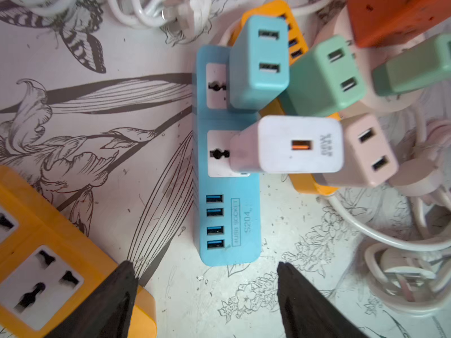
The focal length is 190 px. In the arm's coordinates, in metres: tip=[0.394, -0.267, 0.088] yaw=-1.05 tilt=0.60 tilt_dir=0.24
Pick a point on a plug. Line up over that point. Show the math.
Plug: pixel (370, 165)
Spot straight below the gripper: (197, 245)
Error right in the image ≈ 0.101 m
Error up in the image ≈ 0.052 m
Image right, in the arm's axes = (cos(yaw), sin(yaw)) = (cos(-1.05), sin(-1.05)) = (0.498, -0.867)
Image up, in the arm's axes = (-sin(yaw), cos(yaw)) = (0.867, 0.498)
Move = error right · image right + error up · image up = 0.101 · (0.498, -0.867) + 0.052 · (0.867, 0.498) = (0.095, -0.062) m
New position = tip + move = (0.394, -0.267) + (0.095, -0.062) = (0.489, -0.329) m
Length of the move = √(0.095² + (-0.062)²) = 0.113 m
Lined up before moving (within 0.02 m)? 0.113 ≥ 0.02, so no
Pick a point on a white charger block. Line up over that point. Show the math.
White charger block: pixel (287, 144)
Spot straight below the gripper: (197, 245)
Error right in the image ≈ 0.042 m
Error up in the image ≈ 0.061 m
Image right, in the arm's axes = (cos(yaw), sin(yaw)) = (cos(-1.05), sin(-1.05)) = (0.498, -0.867)
Image up, in the arm's axes = (-sin(yaw), cos(yaw)) = (0.867, 0.498)
Move = error right · image right + error up · image up = 0.042 · (0.498, -0.867) + 0.061 · (0.867, 0.498) = (0.074, -0.006) m
New position = tip + move = (0.394, -0.267) + (0.074, -0.006) = (0.468, -0.273) m
Length of the move = √(0.074² + (-0.006)²) = 0.074 m
Lined up before moving (within 0.02 m)? 0.074 ≥ 0.02, so no
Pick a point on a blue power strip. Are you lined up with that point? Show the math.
Blue power strip: pixel (227, 217)
Spot straight below the gripper: (197, 245)
Error right in the image ≈ 0.022 m
Error up in the image ≈ 0.018 m
Image right, in the arm's axes = (cos(yaw), sin(yaw)) = (cos(-1.05), sin(-1.05)) = (0.498, -0.867)
Image up, in the arm's axes = (-sin(yaw), cos(yaw)) = (0.867, 0.498)
Move = error right · image right + error up · image up = 0.022 · (0.498, -0.867) + 0.018 · (0.867, 0.498) = (0.027, -0.010) m
New position = tip + move = (0.394, -0.267) + (0.027, -0.010) = (0.421, -0.277) m
Length of the move = √(0.027² + (-0.010)²) = 0.029 m
Lined up (within 0.02 m)? 0.029 ≥ 0.02, so no
